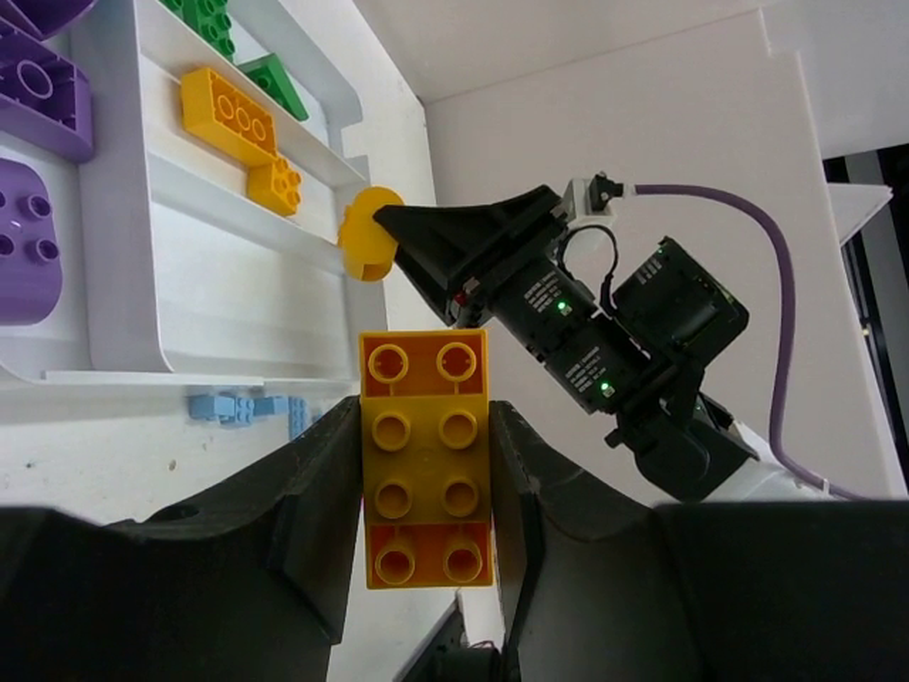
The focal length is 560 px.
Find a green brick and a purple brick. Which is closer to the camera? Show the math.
Green brick: at (266, 71), depth ≈ 35.5 cm
Purple brick: at (30, 255), depth ≈ 19.6 cm
Comparison: 19.6 < 35.5
Closer: purple brick
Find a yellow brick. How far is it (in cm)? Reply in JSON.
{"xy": [222, 117], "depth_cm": 31.3}
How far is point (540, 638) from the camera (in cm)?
7.5
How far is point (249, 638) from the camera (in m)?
0.065
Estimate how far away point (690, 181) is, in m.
0.794
